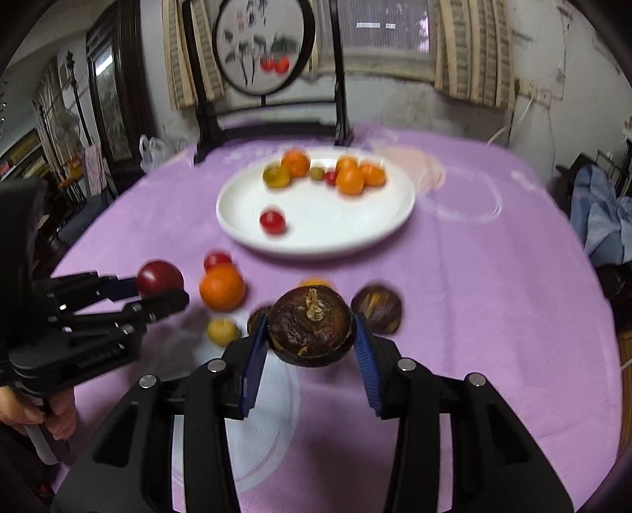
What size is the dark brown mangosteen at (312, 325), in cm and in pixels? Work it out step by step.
Actual size ≈ 4.1 cm
Opposite edges: (267, 336), (353, 316)
Apparent size = √((353 - 267)² + (336 - 316)²) = 88 px
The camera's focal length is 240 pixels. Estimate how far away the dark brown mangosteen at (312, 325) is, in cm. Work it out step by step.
Depth = focal length · actual size / apparent size = 240 · 4.1 / 88 = 11.2 cm
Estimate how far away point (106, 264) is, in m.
0.281
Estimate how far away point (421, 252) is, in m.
0.248
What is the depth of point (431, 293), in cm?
21.0
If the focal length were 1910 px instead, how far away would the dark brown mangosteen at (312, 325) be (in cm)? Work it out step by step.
Depth = focal length · actual size / apparent size = 1910 · 4.1 / 88 = 89.0 cm
